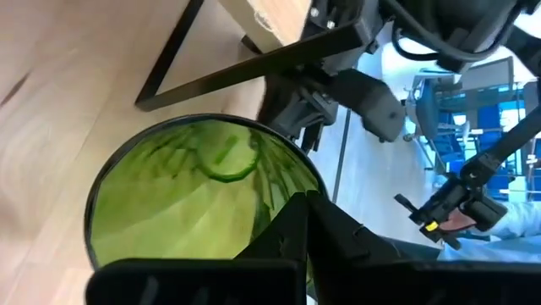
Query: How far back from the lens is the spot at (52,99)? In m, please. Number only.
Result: 0.168
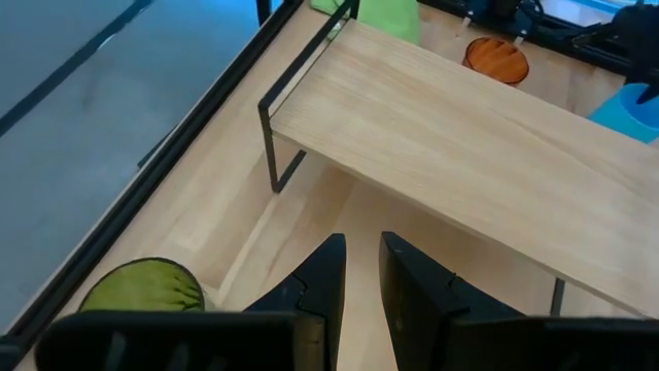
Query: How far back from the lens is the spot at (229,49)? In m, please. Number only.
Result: 1.686
